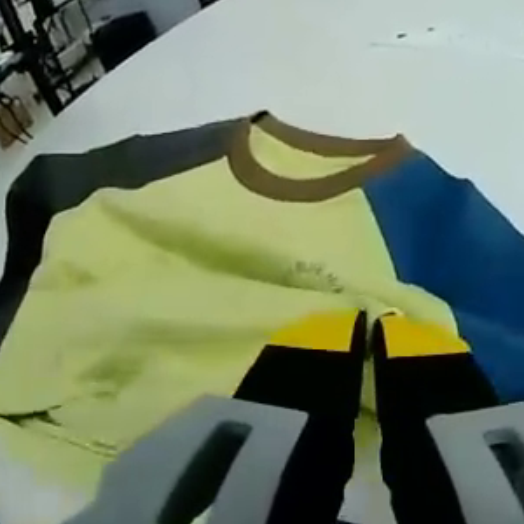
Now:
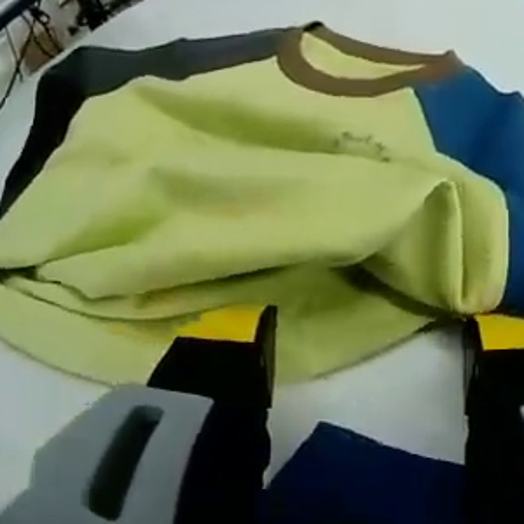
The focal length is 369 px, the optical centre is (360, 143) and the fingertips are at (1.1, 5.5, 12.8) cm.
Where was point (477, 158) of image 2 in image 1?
[429, 267]
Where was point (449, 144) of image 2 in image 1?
[402, 252]
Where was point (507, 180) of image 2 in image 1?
[457, 294]
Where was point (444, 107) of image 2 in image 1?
[394, 207]
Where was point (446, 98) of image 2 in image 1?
[396, 196]
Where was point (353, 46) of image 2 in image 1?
[301, 137]
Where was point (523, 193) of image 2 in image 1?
[473, 306]
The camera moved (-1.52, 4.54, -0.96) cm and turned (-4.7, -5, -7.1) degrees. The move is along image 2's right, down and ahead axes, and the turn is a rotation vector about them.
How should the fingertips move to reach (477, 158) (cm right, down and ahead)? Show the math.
In image 1: (429, 267)
Lens distortion: small
With the camera's turn undone = (429, 267) rotated by (4.7, 5, 7.1) degrees = (447, 246)
Parallax in y = 246 - 158 = 88 px
Pixels from centre = 246 - 143 = 103 px
Depth = (focal length × move down - pixels from centre × move ahead) / parallax = (369 × 4.54 - 103 × (-0.96)) / 88 = (1675.26 - (-98.88)) / 88 = 1774.14 / 88 = 20.2 cm
Right of the camera ≈ 6.7 cm
Down from the camera ≈ 0.8 cm
From the fingertips = (right, down, depth) - fingertips = (6.7, 0.8, 20.2) - (1.1, 5.5, 12.8) = (5.6, -4.7, 7.4) cm
Between the fingers? no
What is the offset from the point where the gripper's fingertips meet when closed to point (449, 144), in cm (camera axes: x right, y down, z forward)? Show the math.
In image 1: (402, 252)
Lens distortion: small
With the camera's turn undone = (402, 252) rotated by (4.7, 5, 7.1) degrees = (422, 227)
Parallax in y = 227 - 144 = 83 px
Pixels from centre = 227 - 143 = 84 px
Depth = (focal length × move down - pixels from centre × move ahead) / parallax = (369 × 4.54 - 84 × (-0.96)) / 83 = (1675.26 - (-80.64)) / 83 = 1755.9 / 83 = 21.2 cm
Right of the camera = (x - centre x) × depth / focal length = (449 - 360) × 21.2 / 369 = 5.1 cm
Down from the camera = (y - centre y) × depth / focal length = (144 - 143) × 21.2 / 369 = 0.1 cm
From the fingertips = (right, down, depth) - fingertips = (5.1, 0.1, 21.2) - (1.1, 5.5, 12.8) = (4.0, -5.4, 8.4) cm
Between the fingers? no
